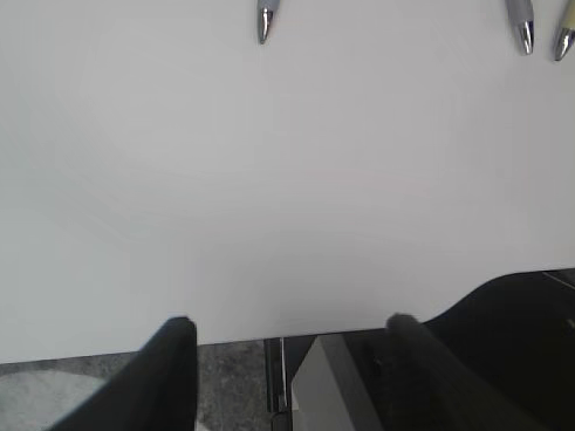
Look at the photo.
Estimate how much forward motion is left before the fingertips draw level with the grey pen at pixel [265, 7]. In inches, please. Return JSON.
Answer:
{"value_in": 8.4}
